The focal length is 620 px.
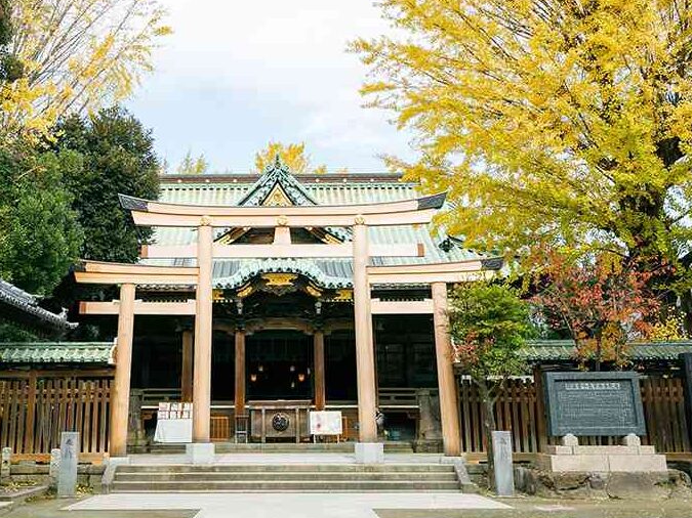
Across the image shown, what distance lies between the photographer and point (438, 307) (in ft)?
49.3

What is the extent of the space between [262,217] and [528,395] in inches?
295

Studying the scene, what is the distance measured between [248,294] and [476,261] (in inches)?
268

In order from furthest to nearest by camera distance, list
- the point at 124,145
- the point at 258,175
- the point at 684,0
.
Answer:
1. the point at 258,175
2. the point at 124,145
3. the point at 684,0

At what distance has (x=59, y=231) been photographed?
48.9ft

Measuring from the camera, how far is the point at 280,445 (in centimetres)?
1759

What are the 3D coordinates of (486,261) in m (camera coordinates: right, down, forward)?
(3.43, 0.06, 15.23)

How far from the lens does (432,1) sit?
15299mm

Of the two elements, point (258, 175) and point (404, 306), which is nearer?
point (404, 306)

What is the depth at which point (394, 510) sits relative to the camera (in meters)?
9.70

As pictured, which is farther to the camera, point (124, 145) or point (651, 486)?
point (124, 145)

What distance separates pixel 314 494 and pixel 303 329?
8188 mm

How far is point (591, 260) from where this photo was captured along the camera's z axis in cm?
1375

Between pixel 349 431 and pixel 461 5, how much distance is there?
12.4 m

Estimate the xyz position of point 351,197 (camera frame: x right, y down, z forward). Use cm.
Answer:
(21, -261, 2603)

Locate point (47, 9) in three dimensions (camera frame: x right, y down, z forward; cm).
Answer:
(-882, -738, 1803)

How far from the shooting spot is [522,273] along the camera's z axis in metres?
15.0

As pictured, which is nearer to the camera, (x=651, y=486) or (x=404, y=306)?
(x=651, y=486)

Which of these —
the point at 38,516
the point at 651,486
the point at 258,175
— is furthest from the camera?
the point at 258,175

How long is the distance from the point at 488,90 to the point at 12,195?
11.5 meters

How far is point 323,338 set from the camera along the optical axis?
19836mm

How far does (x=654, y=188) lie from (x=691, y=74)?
280 cm

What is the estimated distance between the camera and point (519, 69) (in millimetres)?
13887
